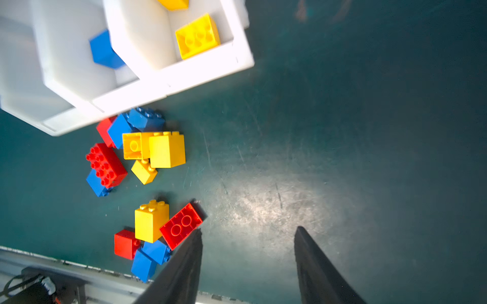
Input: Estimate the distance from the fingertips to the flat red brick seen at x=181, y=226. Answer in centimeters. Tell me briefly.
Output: Close to 17.3 centimeters.
